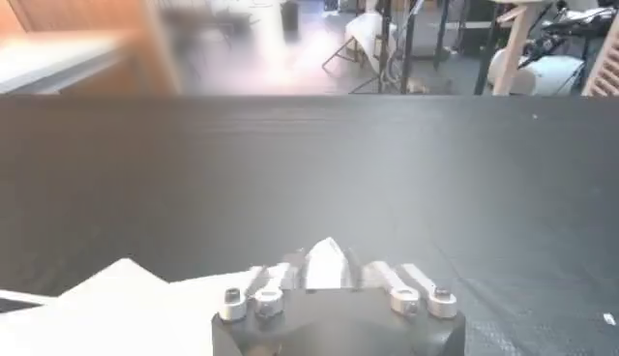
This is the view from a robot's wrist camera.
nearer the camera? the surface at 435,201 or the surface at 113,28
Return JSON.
{"value": "surface at 435,201"}
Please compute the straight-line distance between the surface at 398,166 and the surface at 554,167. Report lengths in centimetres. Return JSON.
{"value_cm": 14.7}
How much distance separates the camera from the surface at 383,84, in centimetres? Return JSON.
{"value_cm": 222.6}
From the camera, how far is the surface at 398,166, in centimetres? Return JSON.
{"value_cm": 31.4}
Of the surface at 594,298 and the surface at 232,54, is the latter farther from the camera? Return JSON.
{"value": true}
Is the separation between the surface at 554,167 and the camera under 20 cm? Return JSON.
{"value": false}
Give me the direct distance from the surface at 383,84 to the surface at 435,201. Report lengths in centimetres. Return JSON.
{"value_cm": 211.7}
